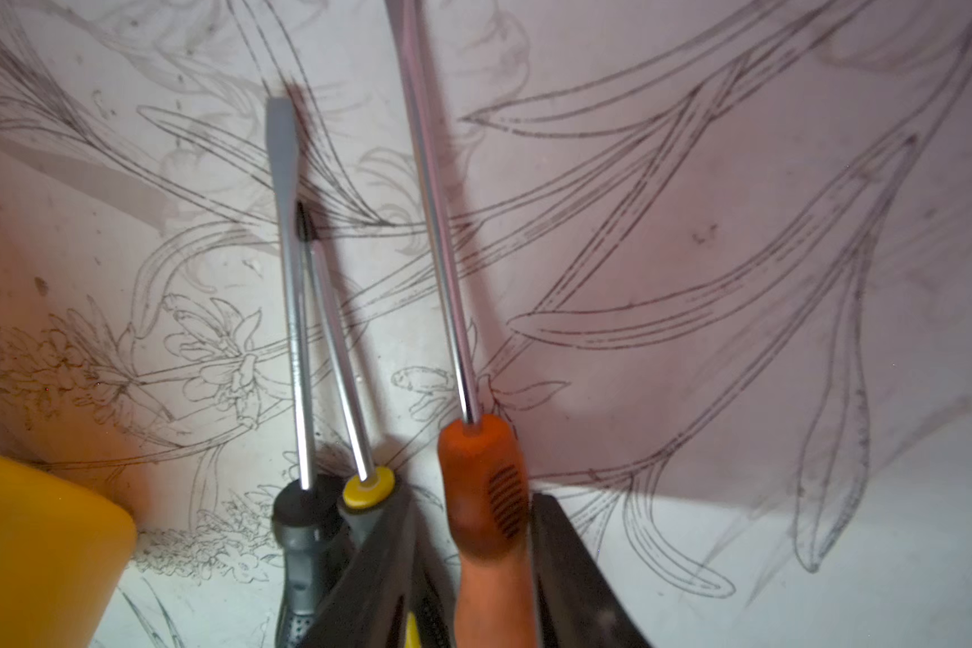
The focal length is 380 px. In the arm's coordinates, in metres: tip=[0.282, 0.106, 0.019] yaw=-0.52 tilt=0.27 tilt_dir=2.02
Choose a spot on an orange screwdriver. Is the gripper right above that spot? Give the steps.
Orange screwdriver: pixel (485, 480)
Where the gripper would land: (473, 521)
Gap right in the image ≈ 0.002 m
Gap up in the image ≈ 0.014 m
Image right, in the arm's axes = (cos(yaw), sin(yaw)) = (cos(-0.52), sin(-0.52)) = (0.868, -0.497)
Image up, in the arm's axes = (-sin(yaw), cos(yaw)) = (0.497, 0.868)
Move = gap right × image right + gap up × image up = 0.002 × (0.868, -0.497) + 0.014 × (0.497, 0.868) = (0.009, 0.011) m
New position = tip + move = (0.282, 0.106) + (0.009, 0.011) = (0.291, 0.117) m
Length of the move = √(0.009² + 0.011²) = 0.014 m
Lined up (within 0.02 m)? 0.014 < 0.02, so yes
